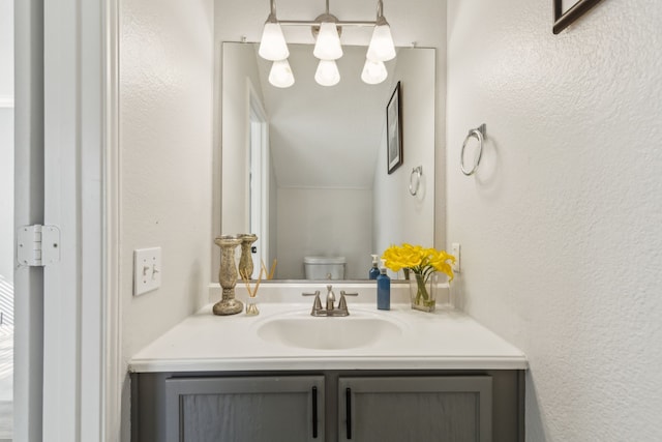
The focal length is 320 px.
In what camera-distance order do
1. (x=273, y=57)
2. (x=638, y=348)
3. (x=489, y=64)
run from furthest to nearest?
(x=273, y=57) > (x=489, y=64) > (x=638, y=348)

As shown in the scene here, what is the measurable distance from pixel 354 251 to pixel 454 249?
416 mm

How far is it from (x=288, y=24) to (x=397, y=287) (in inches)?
47.9

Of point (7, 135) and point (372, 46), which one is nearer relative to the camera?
point (372, 46)

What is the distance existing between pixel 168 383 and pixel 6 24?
7.07 feet

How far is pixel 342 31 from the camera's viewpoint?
4.61 feet

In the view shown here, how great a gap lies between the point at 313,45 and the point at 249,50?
28cm

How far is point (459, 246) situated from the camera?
1244 millimetres

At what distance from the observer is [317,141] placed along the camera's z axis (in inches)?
57.9

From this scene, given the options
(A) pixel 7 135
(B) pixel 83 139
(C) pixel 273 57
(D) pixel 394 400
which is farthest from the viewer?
(A) pixel 7 135

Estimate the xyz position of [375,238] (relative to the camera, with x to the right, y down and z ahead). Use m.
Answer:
(0.20, 0.08, 1.43)

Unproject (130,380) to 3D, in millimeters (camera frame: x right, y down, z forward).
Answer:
(-483, 384, 779)

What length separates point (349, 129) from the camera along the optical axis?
1.46m

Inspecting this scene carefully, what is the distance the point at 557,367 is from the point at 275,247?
1.05 metres

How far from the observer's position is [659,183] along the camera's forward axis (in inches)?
19.1

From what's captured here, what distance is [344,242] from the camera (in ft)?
4.69

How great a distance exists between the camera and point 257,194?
1437 mm

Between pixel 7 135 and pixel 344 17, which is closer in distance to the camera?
pixel 344 17

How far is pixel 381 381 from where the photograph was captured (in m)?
0.80

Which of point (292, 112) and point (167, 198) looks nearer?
point (167, 198)

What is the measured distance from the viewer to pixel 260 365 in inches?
31.1

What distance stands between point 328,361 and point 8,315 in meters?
2.60

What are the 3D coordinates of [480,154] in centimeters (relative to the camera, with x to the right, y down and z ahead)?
(49, -22, 105)
